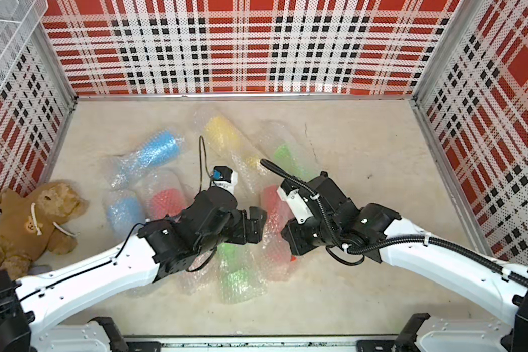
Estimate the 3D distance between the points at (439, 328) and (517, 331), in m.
0.212
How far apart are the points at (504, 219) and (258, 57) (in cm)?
79.2
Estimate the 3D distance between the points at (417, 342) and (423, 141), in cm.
65.2
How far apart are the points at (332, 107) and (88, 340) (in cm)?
95.3
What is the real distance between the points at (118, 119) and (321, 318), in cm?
80.6
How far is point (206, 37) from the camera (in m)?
1.114
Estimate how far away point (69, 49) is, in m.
1.130
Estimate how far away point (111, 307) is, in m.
0.822
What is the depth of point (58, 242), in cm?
88.5
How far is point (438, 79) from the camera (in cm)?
117.1
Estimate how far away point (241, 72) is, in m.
1.244
